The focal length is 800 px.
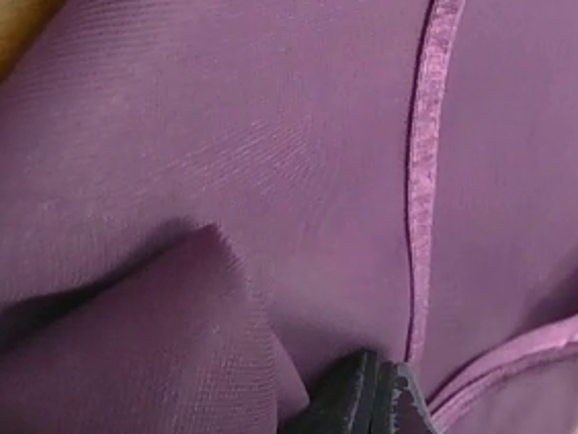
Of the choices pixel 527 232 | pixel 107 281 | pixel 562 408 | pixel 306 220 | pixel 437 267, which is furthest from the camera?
pixel 562 408

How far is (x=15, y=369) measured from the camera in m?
0.087

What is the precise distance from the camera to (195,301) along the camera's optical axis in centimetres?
9.9

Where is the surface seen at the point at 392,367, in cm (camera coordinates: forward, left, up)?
(13.6, -1.8, -2.6)

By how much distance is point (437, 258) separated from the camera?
17.0 cm

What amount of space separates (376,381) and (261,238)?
3.0 cm

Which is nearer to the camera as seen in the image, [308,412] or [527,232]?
[308,412]

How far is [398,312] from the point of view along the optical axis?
160 mm

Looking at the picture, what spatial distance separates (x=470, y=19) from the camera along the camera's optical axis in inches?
6.09

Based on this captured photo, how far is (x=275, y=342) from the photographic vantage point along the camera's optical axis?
0.113 metres

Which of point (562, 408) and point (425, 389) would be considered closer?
point (425, 389)

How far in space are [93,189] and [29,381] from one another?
21 millimetres

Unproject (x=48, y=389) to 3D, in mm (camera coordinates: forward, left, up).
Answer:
(88, 25, -18)

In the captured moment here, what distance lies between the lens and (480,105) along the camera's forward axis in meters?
0.169

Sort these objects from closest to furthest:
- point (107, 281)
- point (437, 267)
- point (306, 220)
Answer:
point (107, 281) < point (306, 220) < point (437, 267)

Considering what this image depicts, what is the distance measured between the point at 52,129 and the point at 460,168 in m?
0.103

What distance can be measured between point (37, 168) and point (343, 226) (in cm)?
6.1

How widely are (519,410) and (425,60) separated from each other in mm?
140

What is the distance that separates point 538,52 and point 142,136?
0.401ft

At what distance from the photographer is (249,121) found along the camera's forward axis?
111 mm

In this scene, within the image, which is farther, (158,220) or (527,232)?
(527,232)

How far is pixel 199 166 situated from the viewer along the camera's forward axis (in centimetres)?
10.5

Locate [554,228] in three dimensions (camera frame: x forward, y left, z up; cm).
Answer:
(23.0, -7.9, -0.3)
